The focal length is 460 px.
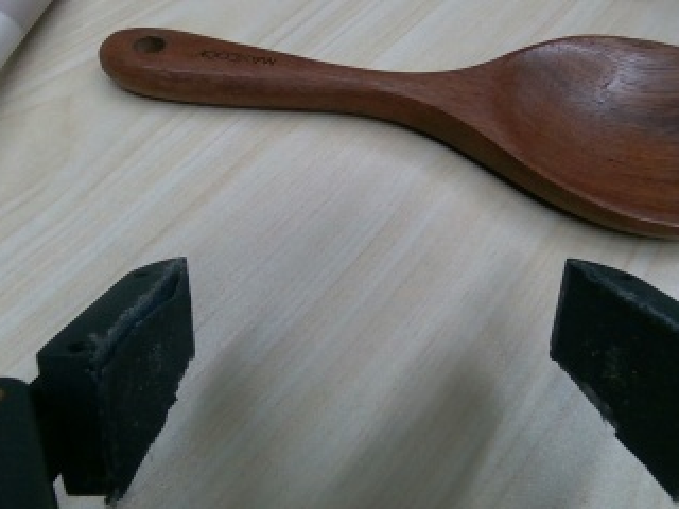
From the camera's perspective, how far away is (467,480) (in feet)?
0.35

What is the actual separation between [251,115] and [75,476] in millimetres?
116

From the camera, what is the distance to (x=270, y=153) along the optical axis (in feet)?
0.47

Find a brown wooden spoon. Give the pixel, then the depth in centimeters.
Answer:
[476,117], 13.8 centimeters

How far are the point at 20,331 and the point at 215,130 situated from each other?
0.261 ft

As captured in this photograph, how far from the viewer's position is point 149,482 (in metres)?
0.10

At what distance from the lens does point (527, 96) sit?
0.477 ft

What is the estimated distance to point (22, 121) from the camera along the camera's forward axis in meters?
0.14

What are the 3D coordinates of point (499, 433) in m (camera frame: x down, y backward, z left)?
(0.043, -0.111, -0.039)

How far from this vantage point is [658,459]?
7.1 centimetres

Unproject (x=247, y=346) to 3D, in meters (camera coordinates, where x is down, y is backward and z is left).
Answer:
(0.023, -0.117, 0.024)

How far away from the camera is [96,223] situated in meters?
0.13

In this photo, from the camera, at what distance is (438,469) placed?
107 millimetres

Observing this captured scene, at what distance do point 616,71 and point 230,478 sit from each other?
16.8 cm

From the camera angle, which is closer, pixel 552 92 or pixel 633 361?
pixel 633 361

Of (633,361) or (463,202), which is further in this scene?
(463,202)

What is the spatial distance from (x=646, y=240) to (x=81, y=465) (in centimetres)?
15.2

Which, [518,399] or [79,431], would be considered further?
[518,399]
